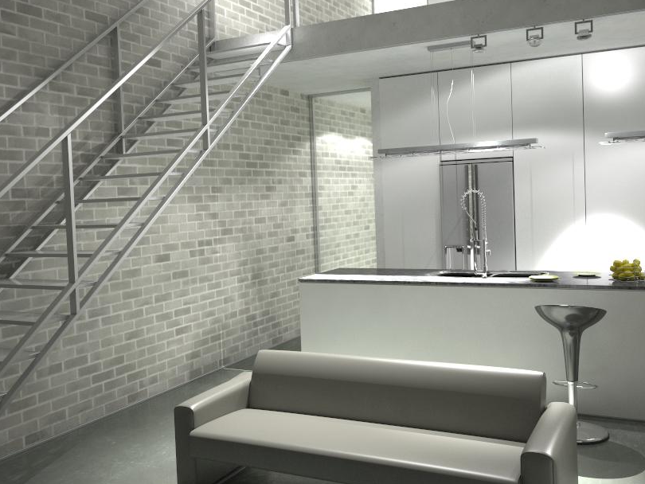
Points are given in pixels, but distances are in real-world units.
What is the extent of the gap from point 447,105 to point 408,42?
1.55 m

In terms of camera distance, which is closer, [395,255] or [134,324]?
[134,324]

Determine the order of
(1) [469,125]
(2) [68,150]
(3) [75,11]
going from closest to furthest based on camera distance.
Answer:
(2) [68,150]
(3) [75,11]
(1) [469,125]

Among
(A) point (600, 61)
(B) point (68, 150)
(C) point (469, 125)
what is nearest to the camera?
(B) point (68, 150)

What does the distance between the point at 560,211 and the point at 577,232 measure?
0.88ft

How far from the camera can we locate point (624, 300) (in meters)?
5.17

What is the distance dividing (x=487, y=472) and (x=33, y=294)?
337cm

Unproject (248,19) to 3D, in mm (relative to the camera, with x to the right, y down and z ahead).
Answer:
(-807, -2438, 7651)

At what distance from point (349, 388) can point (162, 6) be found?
3.99 m

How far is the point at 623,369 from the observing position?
5211mm

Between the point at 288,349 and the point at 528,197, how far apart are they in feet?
10.0

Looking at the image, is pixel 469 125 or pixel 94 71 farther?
pixel 469 125

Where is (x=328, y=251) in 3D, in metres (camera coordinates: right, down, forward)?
(0.07, 0.12, 8.99)

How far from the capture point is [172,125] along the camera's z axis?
6.44 m

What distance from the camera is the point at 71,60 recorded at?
522 cm

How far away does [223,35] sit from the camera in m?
7.20

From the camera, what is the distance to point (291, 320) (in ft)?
27.9

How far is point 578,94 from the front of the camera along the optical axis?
697cm

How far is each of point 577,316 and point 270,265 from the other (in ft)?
13.2

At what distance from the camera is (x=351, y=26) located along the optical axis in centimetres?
633

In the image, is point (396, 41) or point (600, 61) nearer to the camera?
point (396, 41)

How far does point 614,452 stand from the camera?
4.62 meters

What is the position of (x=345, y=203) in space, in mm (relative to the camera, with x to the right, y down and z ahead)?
(291, -483, 8834)
